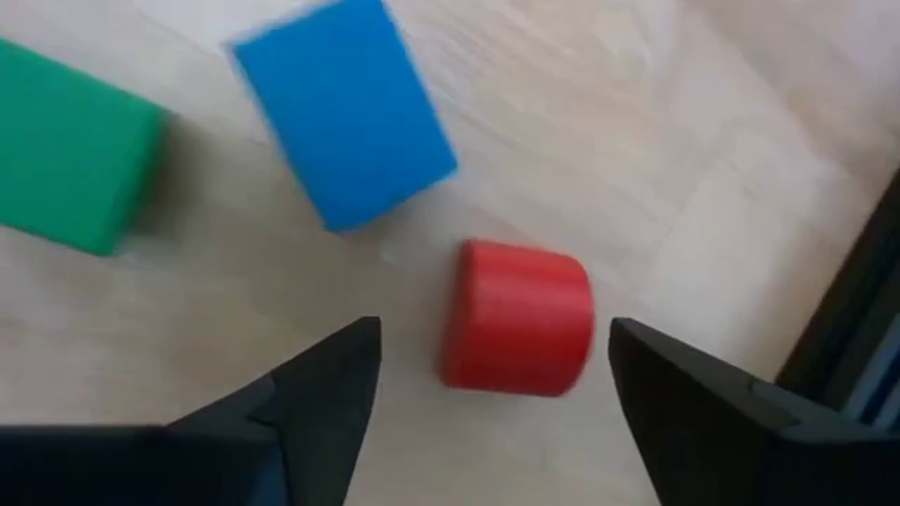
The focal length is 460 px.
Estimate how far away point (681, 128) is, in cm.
12.8
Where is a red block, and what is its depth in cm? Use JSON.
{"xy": [521, 329], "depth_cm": 10.3}
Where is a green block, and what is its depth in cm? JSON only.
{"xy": [79, 128], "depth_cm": 8.0}
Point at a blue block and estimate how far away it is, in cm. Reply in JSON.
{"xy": [326, 65], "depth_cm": 8.6}
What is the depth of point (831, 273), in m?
0.14
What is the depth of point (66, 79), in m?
0.08
